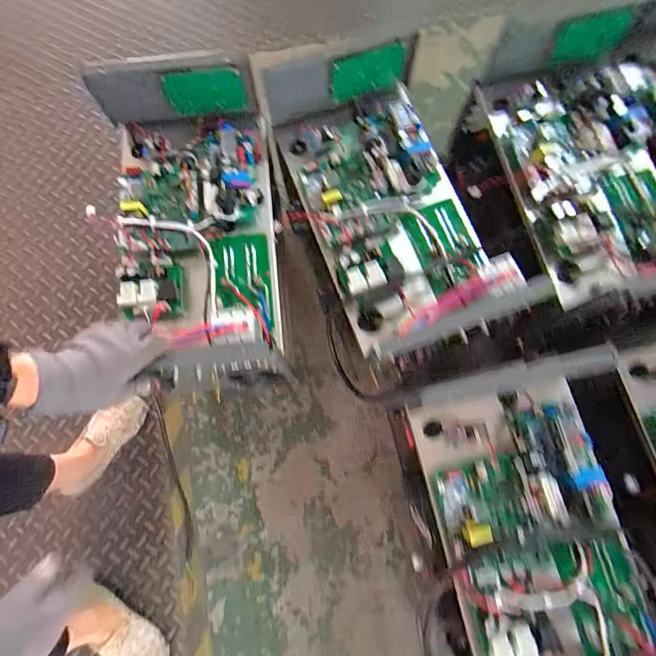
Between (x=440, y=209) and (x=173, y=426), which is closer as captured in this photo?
(x=440, y=209)

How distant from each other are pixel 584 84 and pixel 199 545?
44.58 inches

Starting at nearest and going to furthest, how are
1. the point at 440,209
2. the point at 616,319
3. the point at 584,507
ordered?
the point at 584,507, the point at 616,319, the point at 440,209

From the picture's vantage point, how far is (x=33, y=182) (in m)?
1.022

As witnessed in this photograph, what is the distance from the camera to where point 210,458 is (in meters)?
0.880

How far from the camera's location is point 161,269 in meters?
0.604

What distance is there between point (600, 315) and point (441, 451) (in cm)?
31.0

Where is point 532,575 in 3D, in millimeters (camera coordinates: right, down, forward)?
(255, 309, 492)

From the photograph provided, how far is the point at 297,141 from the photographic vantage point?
2.208ft

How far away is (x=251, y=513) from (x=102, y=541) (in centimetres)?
31.6

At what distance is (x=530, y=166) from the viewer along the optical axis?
0.631 meters

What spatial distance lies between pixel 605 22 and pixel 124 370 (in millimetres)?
863

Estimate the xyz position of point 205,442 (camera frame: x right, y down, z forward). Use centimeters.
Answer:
(-27.5, 25.7, 88.9)

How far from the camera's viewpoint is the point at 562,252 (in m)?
0.610

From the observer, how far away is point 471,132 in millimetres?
825

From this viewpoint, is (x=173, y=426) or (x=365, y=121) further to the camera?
(x=173, y=426)

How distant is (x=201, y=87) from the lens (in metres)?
0.615

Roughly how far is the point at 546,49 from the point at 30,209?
1.171 meters

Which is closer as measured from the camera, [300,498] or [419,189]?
[419,189]

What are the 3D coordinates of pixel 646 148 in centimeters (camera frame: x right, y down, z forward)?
(53.5, -30.1, 66.3)

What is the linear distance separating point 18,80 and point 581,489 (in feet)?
5.135

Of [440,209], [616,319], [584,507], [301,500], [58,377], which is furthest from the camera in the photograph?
[301,500]

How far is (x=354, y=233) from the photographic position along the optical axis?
630 millimetres
